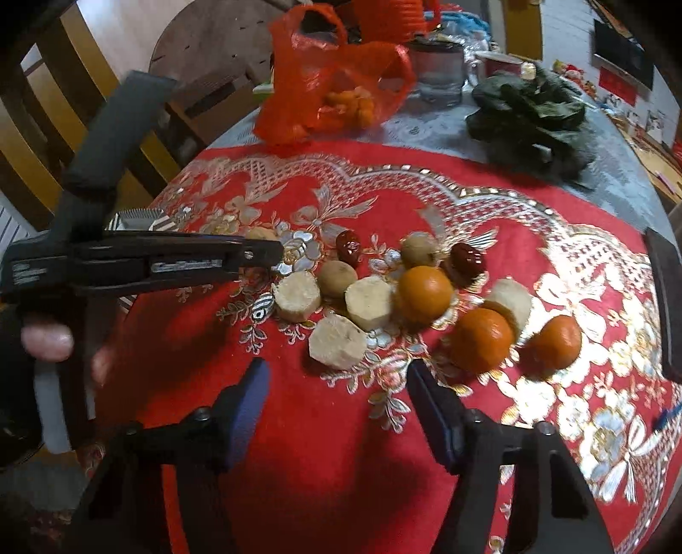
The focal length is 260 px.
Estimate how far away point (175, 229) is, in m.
0.283
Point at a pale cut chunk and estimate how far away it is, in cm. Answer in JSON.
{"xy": [337, 343], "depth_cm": 14.3}
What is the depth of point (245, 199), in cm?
27.5
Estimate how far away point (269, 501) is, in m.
0.121
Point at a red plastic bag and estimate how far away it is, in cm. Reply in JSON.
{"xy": [346, 68], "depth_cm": 29.2}
